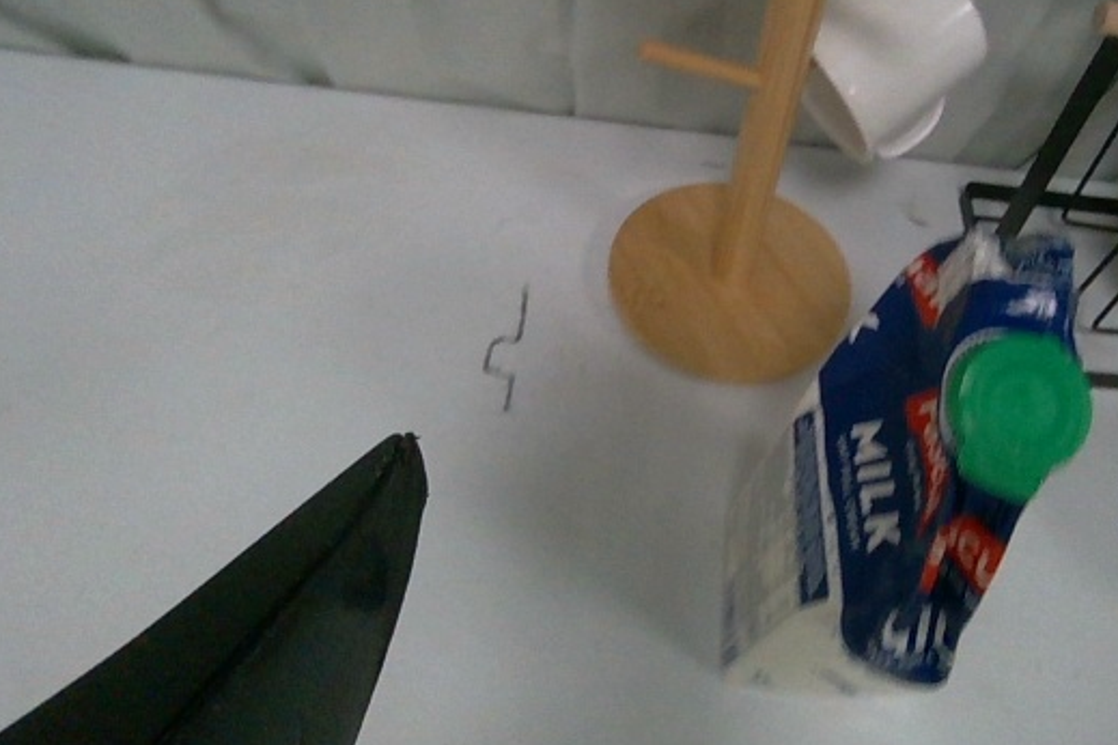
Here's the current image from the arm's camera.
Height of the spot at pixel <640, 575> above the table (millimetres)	0
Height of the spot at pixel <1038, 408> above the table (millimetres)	202
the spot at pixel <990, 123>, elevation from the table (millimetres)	44
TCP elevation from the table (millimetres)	265
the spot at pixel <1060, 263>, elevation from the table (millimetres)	202
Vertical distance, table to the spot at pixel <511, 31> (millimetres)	70
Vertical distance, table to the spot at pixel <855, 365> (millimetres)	126
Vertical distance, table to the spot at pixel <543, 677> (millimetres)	0
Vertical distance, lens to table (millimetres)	356
